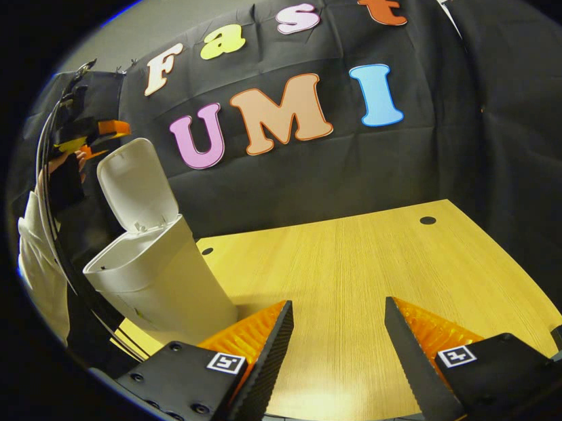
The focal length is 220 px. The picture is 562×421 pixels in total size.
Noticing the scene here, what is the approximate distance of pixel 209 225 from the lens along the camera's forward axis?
4.182 feet

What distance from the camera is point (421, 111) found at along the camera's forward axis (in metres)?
0.810

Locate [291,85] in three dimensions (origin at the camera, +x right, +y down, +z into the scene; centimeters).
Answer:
(1.4, -65.3, 89.2)

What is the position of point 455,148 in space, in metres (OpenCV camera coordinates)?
(0.836, -0.378, 0.833)

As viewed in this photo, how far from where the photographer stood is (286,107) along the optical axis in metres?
0.939

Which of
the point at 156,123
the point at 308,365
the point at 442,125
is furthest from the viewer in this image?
the point at 156,123

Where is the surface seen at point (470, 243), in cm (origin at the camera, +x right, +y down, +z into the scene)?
(61.8, 11.4, 54.3)

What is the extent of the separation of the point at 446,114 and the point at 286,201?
3.113ft

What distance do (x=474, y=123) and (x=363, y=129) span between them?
0.621 m

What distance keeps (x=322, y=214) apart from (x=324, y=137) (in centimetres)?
42.6

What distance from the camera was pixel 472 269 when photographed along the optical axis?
0.436 metres

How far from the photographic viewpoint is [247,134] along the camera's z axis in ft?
3.378

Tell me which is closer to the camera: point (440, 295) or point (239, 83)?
point (440, 295)

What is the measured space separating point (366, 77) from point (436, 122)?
41.8cm

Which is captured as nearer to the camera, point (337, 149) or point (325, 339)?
point (325, 339)

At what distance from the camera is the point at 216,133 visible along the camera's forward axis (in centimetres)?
106.3

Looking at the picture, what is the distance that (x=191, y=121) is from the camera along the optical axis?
105.2 centimetres

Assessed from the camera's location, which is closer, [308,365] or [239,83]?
[308,365]

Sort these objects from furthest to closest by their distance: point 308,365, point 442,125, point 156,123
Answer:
point 156,123 > point 442,125 > point 308,365

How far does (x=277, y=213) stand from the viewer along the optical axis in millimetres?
1154

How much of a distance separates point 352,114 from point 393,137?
0.724 feet

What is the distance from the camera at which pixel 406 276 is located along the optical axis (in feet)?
1.712

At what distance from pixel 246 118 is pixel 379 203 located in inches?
31.60
